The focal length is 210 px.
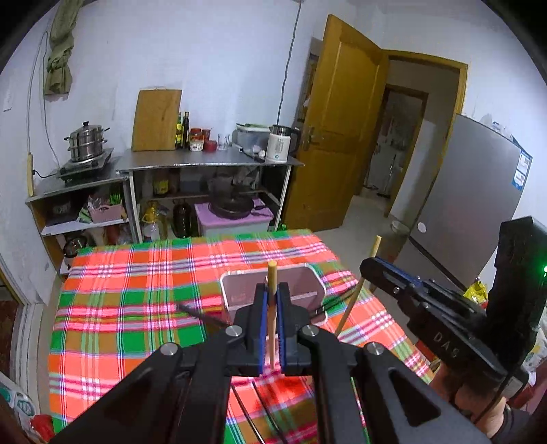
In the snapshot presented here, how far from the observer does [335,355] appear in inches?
2.55

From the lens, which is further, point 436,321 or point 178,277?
point 178,277

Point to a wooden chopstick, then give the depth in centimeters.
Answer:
[272, 273], 11.1 centimeters

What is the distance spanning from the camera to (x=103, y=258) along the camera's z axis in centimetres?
41.6

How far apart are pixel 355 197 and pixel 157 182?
289.2 cm

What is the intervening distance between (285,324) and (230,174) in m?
1.59

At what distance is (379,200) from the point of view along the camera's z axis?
3.39 m

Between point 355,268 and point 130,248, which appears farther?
point 355,268

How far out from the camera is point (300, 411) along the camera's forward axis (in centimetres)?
24.5

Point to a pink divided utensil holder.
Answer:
(301,290)

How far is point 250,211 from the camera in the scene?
1444mm

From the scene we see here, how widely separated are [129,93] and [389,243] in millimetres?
2862

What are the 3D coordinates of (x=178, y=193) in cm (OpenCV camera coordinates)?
(-66.3, -30.2, 140.8)

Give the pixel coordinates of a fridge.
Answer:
[479,205]

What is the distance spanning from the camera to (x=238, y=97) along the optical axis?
131.9 cm

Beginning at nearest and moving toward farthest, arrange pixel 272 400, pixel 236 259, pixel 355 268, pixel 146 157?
pixel 272 400 < pixel 236 259 < pixel 146 157 < pixel 355 268

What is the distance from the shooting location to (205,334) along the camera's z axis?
0.33 meters

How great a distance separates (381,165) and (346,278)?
11.853ft

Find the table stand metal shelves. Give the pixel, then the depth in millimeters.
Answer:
(209, 164), 1083 millimeters

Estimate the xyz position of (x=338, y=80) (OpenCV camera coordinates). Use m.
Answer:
(0.509, -1.145, 1.189)

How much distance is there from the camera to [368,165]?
3.13 meters
